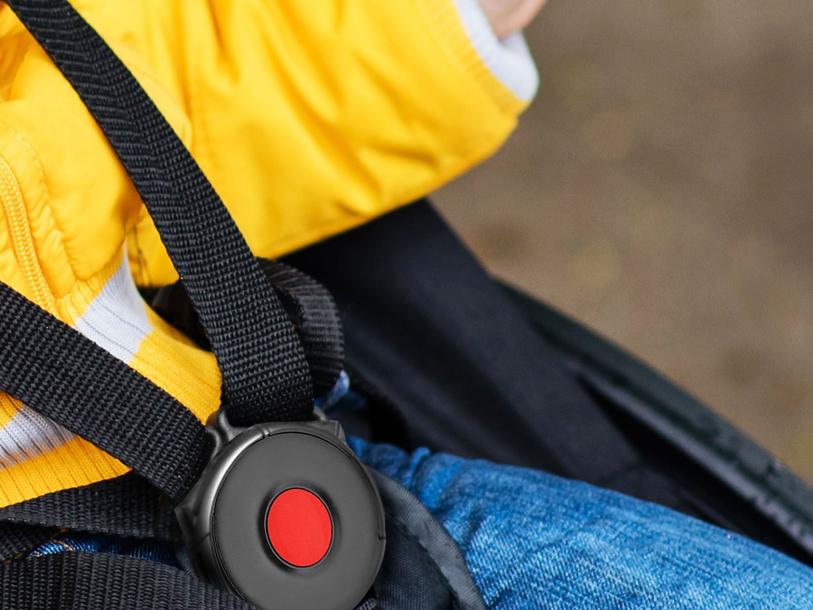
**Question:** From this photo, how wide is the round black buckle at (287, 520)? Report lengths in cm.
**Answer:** 5.8

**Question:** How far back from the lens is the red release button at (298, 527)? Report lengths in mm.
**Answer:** 447

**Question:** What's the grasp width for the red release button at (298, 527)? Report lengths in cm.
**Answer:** 2.4

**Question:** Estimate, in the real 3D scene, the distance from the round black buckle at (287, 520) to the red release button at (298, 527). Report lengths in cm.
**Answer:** 0.5

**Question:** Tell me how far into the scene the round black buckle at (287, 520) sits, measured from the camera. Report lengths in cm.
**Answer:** 44.4

